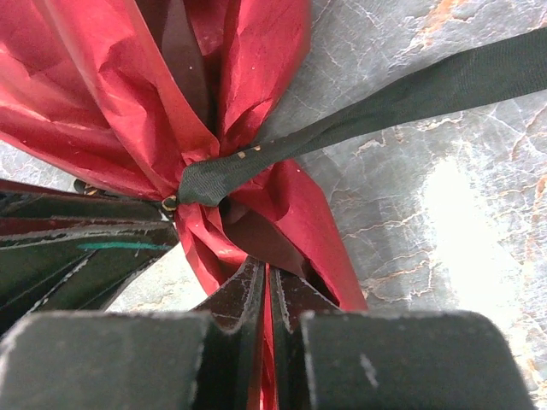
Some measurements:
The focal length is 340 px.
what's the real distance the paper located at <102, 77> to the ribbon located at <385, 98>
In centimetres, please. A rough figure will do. 12 centimeters.
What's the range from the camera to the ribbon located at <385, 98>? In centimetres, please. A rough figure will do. 16 centimeters.
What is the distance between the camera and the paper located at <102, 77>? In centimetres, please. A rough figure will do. 13 centimeters.
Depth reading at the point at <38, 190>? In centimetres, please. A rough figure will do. 13 centimeters.
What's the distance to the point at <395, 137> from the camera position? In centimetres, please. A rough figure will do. 16 centimeters.
